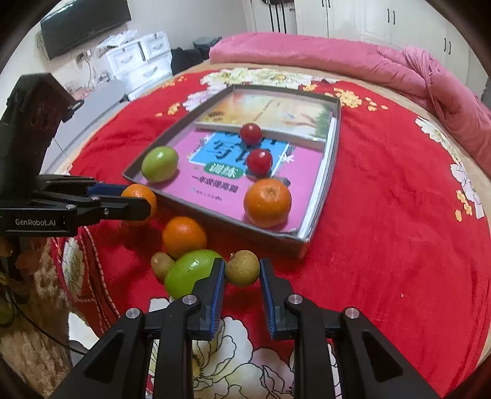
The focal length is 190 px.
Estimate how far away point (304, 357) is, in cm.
4.2
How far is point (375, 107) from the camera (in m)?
0.268
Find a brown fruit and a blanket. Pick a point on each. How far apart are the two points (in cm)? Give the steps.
Brown fruit: pixel (242, 267), depth ~ 10.6 cm
Blanket: pixel (383, 214), depth ~ 15.9 cm
Difference across the image ~ 15.1 cm
Depth difference = 15.9 - 10.6 = 5.3 cm
Distance = sqrt(difference across the image**2 + depth difference**2) = sqrt(15.1**2 + 5.3**2) = 16.0 cm
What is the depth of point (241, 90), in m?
0.334
